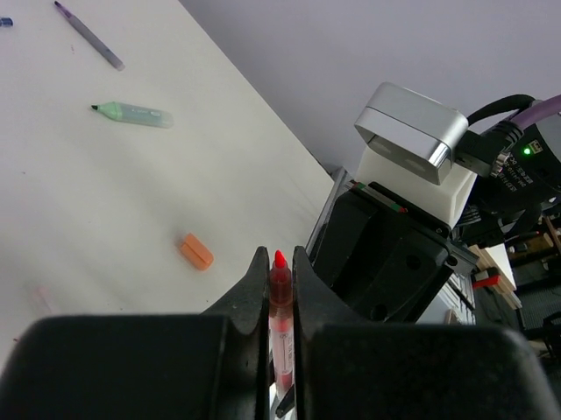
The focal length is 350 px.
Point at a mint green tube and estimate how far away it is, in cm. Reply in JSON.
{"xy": [125, 113], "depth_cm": 41.9}
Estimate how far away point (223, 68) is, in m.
0.635
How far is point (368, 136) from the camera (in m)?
0.161
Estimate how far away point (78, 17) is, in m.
0.448
